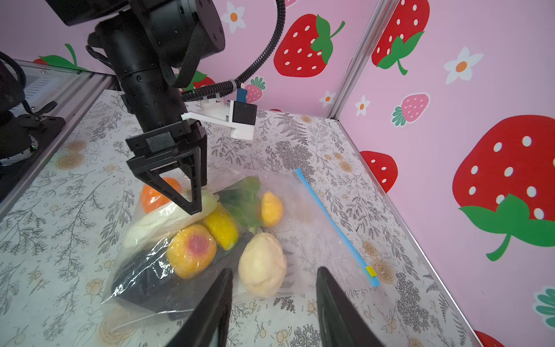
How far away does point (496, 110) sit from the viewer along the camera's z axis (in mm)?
342

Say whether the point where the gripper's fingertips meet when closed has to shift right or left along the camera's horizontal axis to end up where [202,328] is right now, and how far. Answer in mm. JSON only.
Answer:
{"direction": "left", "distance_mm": 21}

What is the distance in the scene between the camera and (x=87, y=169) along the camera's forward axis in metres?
0.353

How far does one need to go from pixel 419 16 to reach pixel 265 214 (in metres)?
0.583

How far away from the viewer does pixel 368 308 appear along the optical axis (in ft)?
1.038

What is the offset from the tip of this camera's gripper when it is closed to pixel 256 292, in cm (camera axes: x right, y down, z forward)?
(-2.3, 10.0, 15.8)

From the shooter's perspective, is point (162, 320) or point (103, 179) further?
point (103, 179)

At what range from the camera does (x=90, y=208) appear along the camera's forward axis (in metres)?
0.313

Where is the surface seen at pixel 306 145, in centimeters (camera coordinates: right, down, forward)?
(9.3, -6.5, 57.4)

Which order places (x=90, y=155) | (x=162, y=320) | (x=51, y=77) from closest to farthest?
(x=162, y=320) → (x=90, y=155) → (x=51, y=77)

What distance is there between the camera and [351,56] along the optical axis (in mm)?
645

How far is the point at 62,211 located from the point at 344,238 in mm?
483

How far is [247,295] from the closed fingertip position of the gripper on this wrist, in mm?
232

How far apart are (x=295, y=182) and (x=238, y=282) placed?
0.234 meters

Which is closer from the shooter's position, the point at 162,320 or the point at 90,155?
the point at 162,320

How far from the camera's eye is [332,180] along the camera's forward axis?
500 millimetres

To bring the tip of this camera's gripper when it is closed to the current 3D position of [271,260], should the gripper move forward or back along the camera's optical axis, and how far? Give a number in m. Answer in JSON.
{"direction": "forward", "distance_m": 0.167}

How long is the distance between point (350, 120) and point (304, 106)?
175 millimetres

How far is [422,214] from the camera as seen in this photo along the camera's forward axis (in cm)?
45.1

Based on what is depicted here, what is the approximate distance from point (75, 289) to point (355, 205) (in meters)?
0.499

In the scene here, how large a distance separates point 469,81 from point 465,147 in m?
0.120

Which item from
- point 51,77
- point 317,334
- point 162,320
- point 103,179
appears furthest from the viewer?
point 51,77

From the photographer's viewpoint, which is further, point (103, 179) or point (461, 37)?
point (461, 37)

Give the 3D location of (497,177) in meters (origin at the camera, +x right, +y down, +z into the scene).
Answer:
(0.387, 0.015, 0.337)

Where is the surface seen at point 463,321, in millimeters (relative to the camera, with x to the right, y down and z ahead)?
(334, 254, 343)

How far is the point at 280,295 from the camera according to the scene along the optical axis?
29.7cm

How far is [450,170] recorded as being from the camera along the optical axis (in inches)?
15.87
